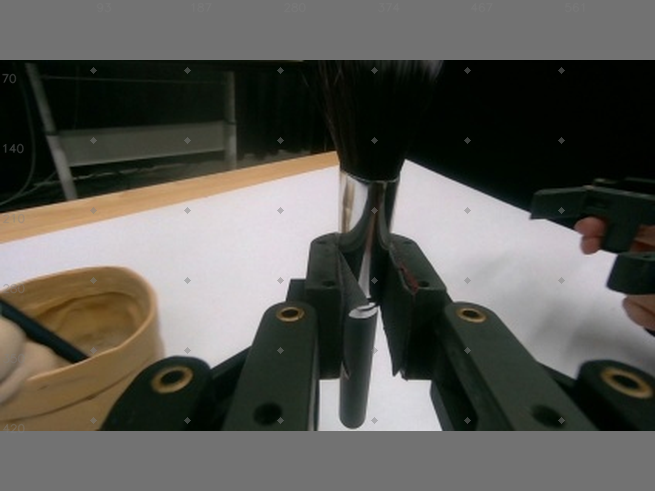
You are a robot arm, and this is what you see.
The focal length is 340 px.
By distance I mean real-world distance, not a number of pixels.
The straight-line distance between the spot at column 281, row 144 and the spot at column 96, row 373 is 2356 millimeters.
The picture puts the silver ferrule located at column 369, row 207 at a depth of 85 millimeters.
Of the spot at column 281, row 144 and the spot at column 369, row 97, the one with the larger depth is the spot at column 281, row 144.
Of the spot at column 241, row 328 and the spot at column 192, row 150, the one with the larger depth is the spot at column 192, row 150.
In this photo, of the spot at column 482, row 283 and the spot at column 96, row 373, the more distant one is the spot at column 482, row 283.
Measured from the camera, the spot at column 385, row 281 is 96 millimeters away.
